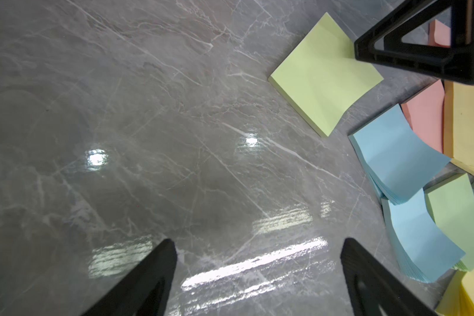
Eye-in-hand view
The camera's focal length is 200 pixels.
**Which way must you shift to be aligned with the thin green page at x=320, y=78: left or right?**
right

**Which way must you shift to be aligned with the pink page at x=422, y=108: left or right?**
right

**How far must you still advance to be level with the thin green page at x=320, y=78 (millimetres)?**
approx. 134 mm

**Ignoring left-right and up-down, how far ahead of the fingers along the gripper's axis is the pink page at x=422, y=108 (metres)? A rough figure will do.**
approx. 0.16 m

